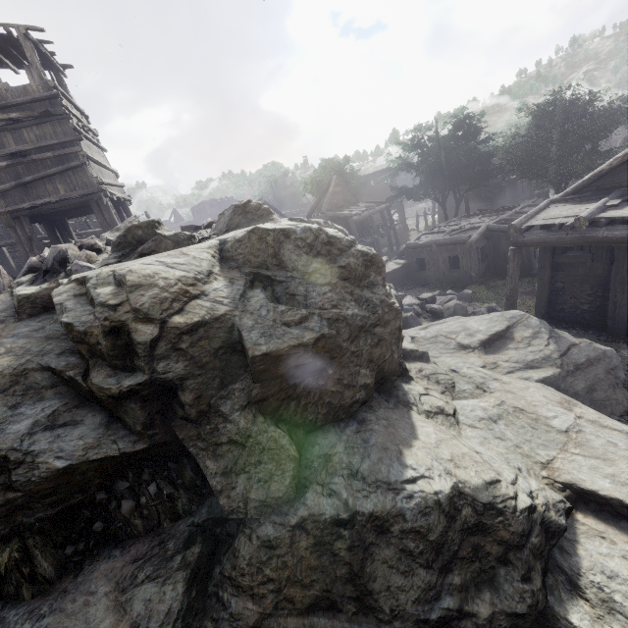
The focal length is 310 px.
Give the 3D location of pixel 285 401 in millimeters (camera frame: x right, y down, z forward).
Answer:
(-440, 1335, 4773)

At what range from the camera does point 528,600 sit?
3.85 m

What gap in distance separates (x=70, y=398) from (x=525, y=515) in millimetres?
6324

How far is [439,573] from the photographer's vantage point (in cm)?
399

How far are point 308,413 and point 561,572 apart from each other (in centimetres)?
407

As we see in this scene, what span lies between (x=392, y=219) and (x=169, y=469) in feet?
117

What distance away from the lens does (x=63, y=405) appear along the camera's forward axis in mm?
4102

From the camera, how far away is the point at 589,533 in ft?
15.0

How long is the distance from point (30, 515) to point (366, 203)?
114 feet

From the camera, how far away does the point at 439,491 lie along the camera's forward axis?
13.4 feet

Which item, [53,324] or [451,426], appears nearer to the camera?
[53,324]

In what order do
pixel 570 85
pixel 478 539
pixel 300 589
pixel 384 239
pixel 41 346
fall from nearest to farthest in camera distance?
1. pixel 300 589
2. pixel 478 539
3. pixel 41 346
4. pixel 570 85
5. pixel 384 239

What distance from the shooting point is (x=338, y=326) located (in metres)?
5.14

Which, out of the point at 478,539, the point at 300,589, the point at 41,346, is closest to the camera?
the point at 300,589

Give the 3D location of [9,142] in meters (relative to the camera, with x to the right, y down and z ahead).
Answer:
(-11.21, -6.30, 11.55)

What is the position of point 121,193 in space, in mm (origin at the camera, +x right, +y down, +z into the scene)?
(-9316, -5808, 15172)

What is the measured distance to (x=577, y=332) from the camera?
39.9 feet

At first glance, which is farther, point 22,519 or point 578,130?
point 578,130

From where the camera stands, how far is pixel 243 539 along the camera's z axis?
13.1 feet

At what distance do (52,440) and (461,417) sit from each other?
291 inches

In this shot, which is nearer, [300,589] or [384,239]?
[300,589]

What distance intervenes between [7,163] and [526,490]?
58.9 feet

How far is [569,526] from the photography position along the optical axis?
15.5 feet
